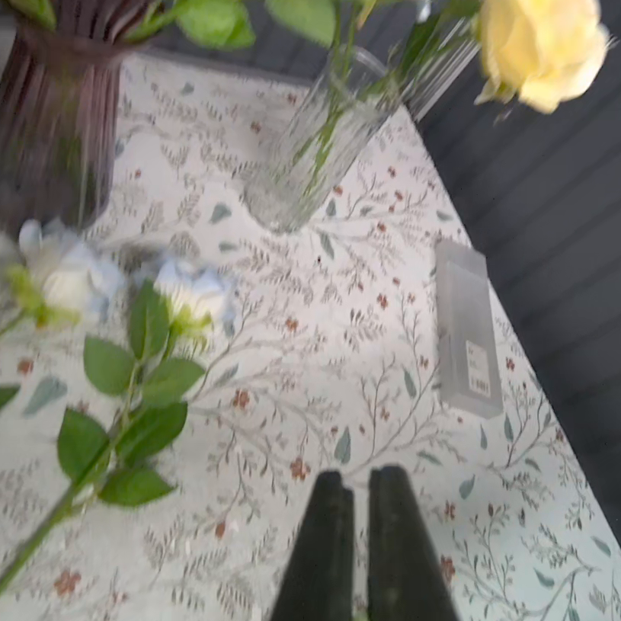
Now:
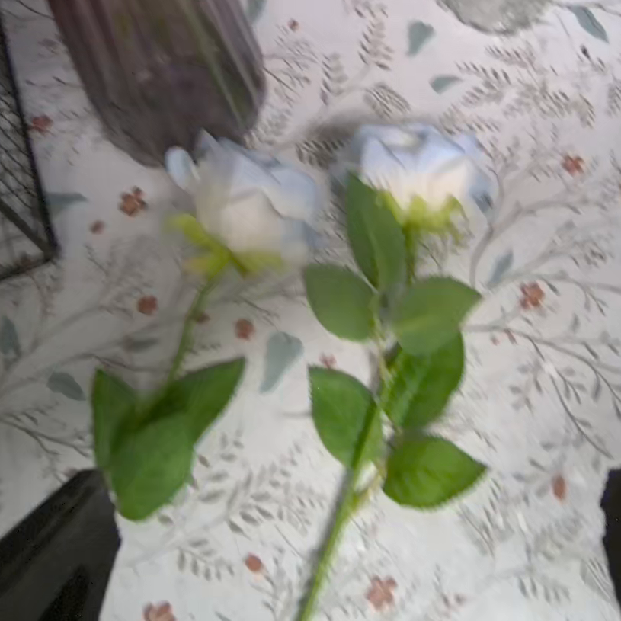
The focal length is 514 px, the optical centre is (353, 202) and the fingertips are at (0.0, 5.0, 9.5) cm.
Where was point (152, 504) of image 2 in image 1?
out of view
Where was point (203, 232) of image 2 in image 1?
[27, 284]
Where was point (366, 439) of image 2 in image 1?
[93, 466]
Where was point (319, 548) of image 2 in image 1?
[28, 541]
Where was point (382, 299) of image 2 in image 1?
[140, 368]
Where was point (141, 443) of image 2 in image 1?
out of view
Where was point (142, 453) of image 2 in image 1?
out of view
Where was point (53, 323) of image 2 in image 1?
out of view
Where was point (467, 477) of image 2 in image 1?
[160, 494]
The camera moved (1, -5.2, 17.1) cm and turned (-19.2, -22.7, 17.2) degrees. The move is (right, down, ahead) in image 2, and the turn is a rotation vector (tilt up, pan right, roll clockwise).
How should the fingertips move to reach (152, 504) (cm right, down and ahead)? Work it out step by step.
In image 1: out of view, so can't triangulate
Depth ≈ 23.9 cm
Right of the camera ≈ -9.4 cm
Down from the camera ≈ 13.2 cm
Offset = (right, down, depth) - fingertips = (-9.4, 13.2, 23.9) - (0.0, 5.0, 9.5) = (-9.4, 8.2, 14.4) cm
Would closing now pinch that exact spot? no
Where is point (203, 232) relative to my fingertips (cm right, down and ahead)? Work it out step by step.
In image 1: (27, 284)
Lens distortion: small
With the camera's turn undone = (27, 284) rotated by (19.2, 22.7, -17.2) degrees = (275, 162)
Shift in x = 275 - 203 = 72 px
Pixels from centre = 275 - 353 = -78 px
Depth = (focal length · move right - pixels from centre · move ahead) / shift = (514 · 1 - (-78) · 17.1) / 72 = (514 - (-1333.8)) / 72 = 1847.8 / 72 = 25.7 cm
Right of the camera = (x - centre x) · depth / focal length = (203 - 353) · 25.7 / 514 = -7.5 cm
Down from the camera = (y - centre y) · depth / focal length = (232 - 202) · 25.7 / 514 = 1.5 cm
Offset = (right, down, depth) - fingertips = (-7.5, 1.5, 25.7) - (0.0, 5.0, 9.5) = (-7.5, -3.5, 16.2) cm
Would closing now pinch that exact spot? no
